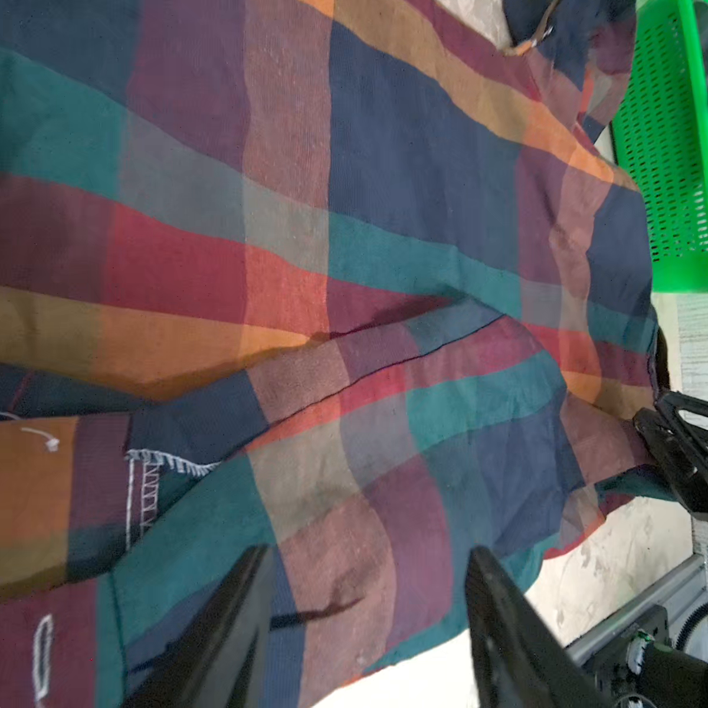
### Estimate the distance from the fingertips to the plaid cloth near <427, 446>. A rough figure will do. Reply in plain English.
Straight-line range from the fingertips to the plaid cloth near <427, 446>: 14 centimeters.

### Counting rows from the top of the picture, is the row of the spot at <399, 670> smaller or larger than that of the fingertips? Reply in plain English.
The row number is larger for the spot at <399, 670>.

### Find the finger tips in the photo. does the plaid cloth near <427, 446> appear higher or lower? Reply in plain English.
The plaid cloth near <427, 446> is higher in the photo.

